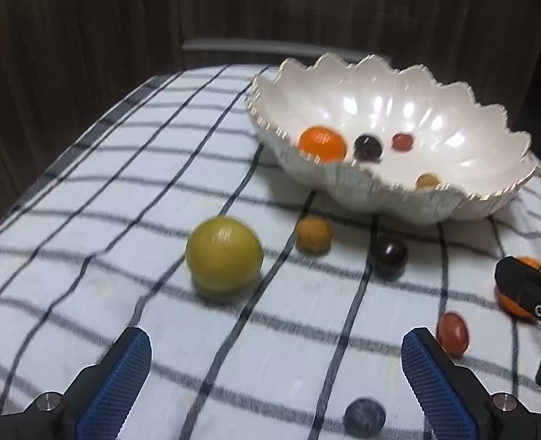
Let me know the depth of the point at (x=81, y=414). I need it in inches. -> 2.4 in
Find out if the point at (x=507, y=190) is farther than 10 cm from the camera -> yep
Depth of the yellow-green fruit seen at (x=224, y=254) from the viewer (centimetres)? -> 19.3 cm
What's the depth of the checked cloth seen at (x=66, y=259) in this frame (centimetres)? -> 23.1 cm
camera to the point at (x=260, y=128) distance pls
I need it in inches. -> 10.8 in
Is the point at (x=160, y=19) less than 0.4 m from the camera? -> nope
